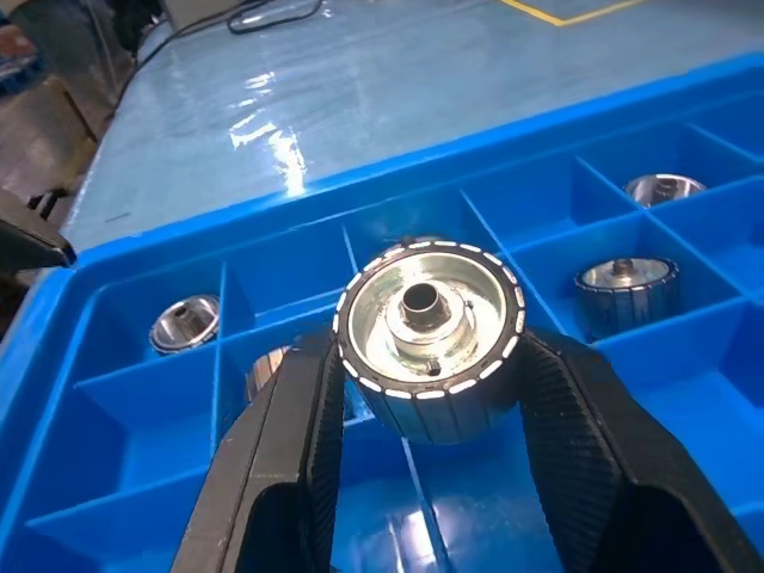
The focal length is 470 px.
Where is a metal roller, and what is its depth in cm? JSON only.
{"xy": [430, 336], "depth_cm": 8.6}
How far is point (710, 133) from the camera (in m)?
0.184
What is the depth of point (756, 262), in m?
0.174
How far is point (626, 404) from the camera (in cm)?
6.8
